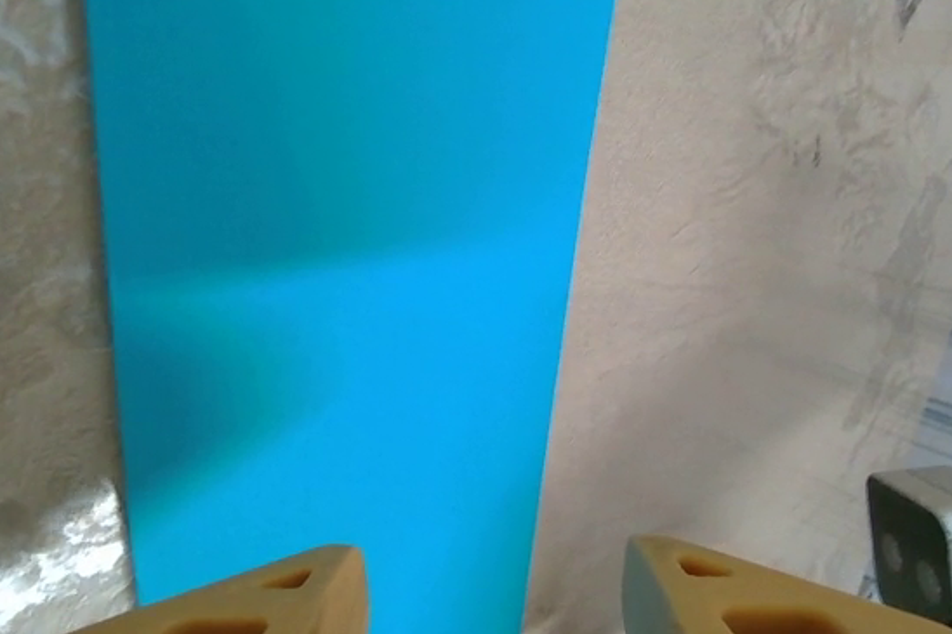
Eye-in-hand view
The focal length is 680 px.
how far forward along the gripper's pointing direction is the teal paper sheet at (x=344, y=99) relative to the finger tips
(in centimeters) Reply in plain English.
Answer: Roughly 3.7 cm ahead of the tips.
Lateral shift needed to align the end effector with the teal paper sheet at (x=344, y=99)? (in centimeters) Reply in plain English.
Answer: Roughly 2.2 cm to the left.
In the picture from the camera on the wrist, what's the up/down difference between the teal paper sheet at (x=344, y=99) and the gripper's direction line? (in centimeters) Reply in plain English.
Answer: 5.7 cm up.
